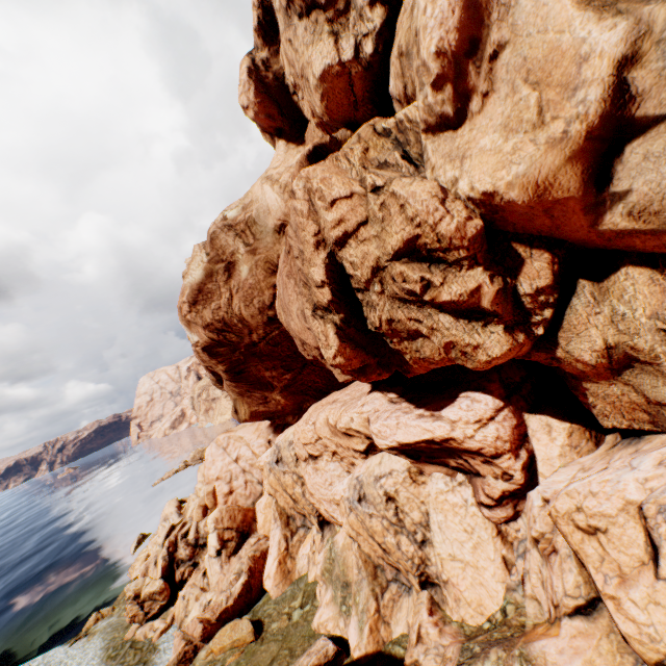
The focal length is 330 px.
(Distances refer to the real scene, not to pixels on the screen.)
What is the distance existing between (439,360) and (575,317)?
3.81 meters

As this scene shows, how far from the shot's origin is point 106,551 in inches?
1818

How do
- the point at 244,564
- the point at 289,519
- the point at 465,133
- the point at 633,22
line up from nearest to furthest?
the point at 633,22, the point at 465,133, the point at 244,564, the point at 289,519

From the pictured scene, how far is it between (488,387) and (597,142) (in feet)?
30.4

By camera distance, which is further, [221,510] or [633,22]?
[221,510]

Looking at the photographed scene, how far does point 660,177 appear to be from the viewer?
5699mm

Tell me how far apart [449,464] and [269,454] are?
1782 cm

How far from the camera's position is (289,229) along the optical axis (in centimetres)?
1312

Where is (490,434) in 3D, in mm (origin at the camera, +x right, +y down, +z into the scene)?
(5826, 3749, 12305)

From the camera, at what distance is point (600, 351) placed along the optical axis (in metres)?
8.34

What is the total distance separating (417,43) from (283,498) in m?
28.8

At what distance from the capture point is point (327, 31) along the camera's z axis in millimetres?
11352

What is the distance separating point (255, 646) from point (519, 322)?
24.0 metres

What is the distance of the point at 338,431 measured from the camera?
61.6 ft

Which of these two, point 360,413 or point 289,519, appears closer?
point 360,413

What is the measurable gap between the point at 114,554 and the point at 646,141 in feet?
200

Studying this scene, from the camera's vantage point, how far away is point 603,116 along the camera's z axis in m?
5.73

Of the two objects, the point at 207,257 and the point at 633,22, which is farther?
the point at 207,257

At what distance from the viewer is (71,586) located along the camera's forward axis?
132 ft

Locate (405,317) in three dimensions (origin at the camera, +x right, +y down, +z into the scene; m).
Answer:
(2.21, -0.46, 10.20)

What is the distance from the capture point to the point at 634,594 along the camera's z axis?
21.7 ft

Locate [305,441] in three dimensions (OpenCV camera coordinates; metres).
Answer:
(-1.77, 7.00, 21.42)

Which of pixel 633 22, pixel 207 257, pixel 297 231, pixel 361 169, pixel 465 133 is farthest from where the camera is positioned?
pixel 207 257
